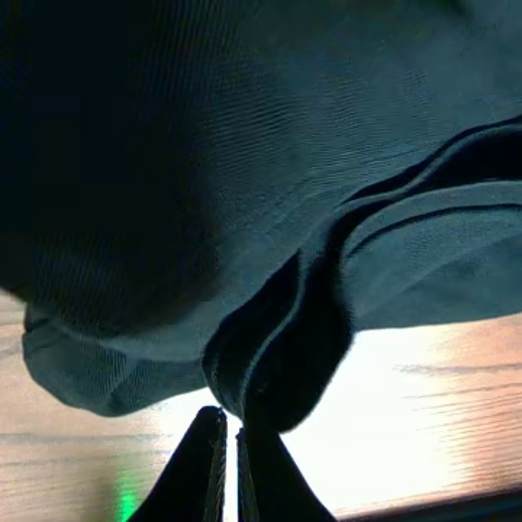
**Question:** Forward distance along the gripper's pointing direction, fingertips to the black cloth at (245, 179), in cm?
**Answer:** 6.9 centimeters along the approach axis.

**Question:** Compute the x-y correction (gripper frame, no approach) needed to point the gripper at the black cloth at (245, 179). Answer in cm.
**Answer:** Shift 0.8 centimeters right and 3.2 centimeters up.

